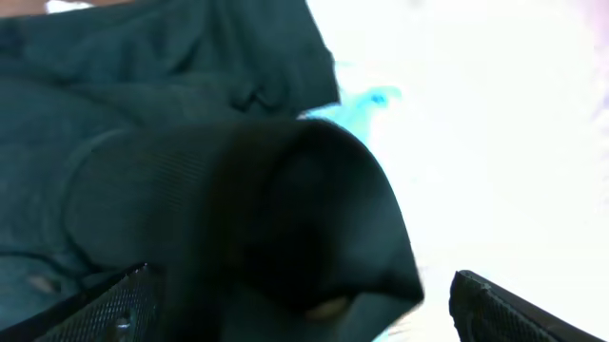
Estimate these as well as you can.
1. Measure how much further back the spot at pixel (441, 226) is relative to the spot at pixel (151, 309). Measure in cm.
16.5 cm
2. Hey, which is nearer the camera, the spot at pixel (148, 329) or the spot at pixel (433, 218)?
the spot at pixel (148, 329)
3. Give me the direct distance from the spot at pixel (543, 166) to the spot at pixel (411, 44). Measure in cm.
14.1 cm
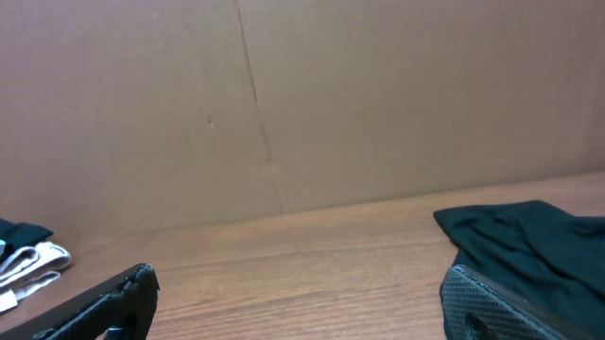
4. Hey, which is nearer the camera, the spot at pixel (213, 78) or the spot at pixel (523, 288)?
the spot at pixel (523, 288)
5. Give me the direct distance from the brown cardboard wall at (283, 104) to the spot at pixel (402, 173). Measure in cm.
27.3 cm
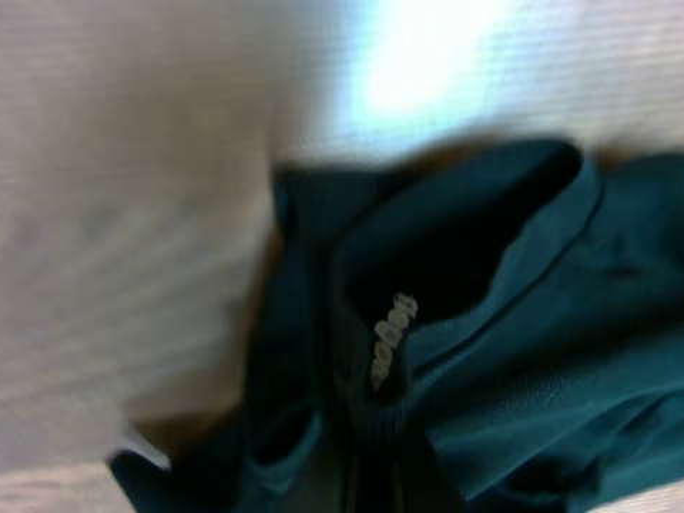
6. Hey, which is nearer the camera, the black shirt at (607, 358) or the spot at pixel (61, 466)?
the black shirt at (607, 358)
7. Give me the direct distance from the black shirt at (607, 358) to the spot at pixel (230, 43). Measure in cm.
19.7 cm
